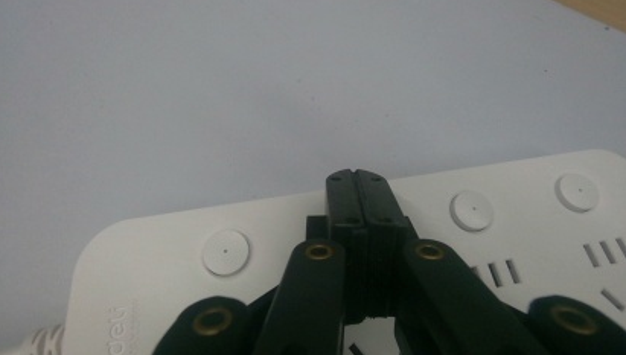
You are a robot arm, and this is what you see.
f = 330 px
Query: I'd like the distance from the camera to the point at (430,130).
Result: 6.6 inches.
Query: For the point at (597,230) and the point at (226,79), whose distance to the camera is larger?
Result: The point at (226,79).
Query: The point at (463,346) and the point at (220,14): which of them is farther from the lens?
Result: The point at (220,14).
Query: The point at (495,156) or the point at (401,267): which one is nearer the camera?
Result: The point at (401,267).
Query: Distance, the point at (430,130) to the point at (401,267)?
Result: 4.5 inches.
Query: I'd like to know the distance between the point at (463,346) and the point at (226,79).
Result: 6.3 inches.
